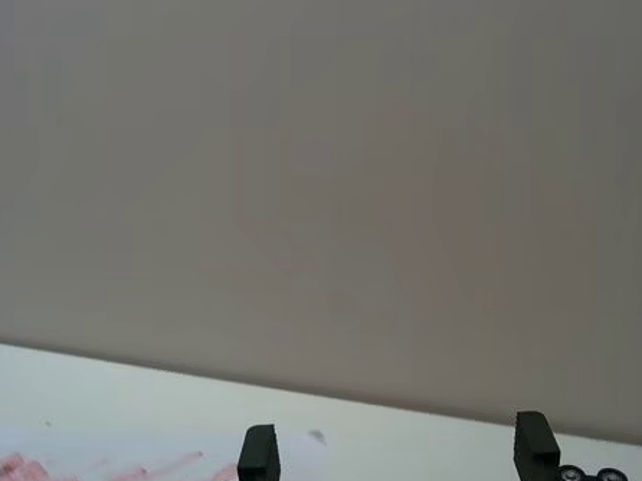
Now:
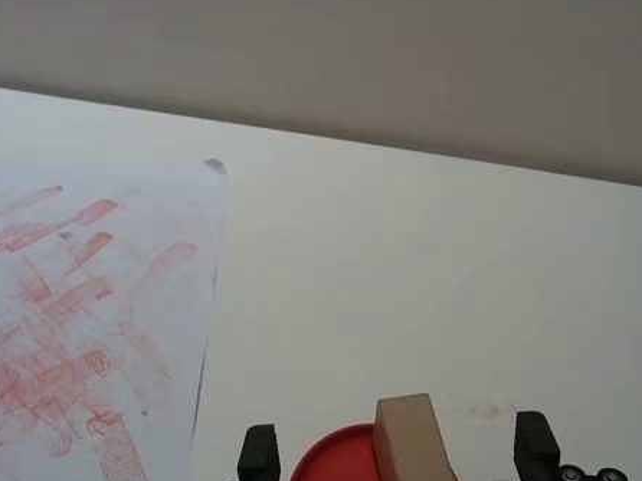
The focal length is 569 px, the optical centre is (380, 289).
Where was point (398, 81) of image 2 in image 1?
[458, 368]
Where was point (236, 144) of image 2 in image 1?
[333, 416]
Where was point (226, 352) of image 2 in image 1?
out of view
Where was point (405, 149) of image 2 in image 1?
[466, 417]
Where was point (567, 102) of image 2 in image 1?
[594, 383]
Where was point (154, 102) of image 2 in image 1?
[270, 381]
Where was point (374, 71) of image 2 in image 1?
[440, 361]
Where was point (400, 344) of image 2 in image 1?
out of view
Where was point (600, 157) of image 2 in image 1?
[630, 424]
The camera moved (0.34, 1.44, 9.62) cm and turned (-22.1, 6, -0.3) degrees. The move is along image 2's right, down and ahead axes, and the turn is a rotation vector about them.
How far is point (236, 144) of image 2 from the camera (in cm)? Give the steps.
Match in image 1: (333, 416)
Lens distortion: small
Corrected for the turn = (333, 416) rotated by (22.1, -6, 0.3) degrees = (272, 193)
Disparity in y = 193 - 144 = 49 px
Pixels from centre = 193 - 289 = -96 px
Depth = (focal length * move down - pixels from centre * move ahead) / disparity = (569 * 1.44 - (-96) * 9.62) / 49 = (819.36 - (-923.52)) / 49 = 1742.88 / 49 = 35.6 cm
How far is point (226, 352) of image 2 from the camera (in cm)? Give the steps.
Match in image 1: out of view, so can't triangulate
Depth by eye: about 25.3 cm
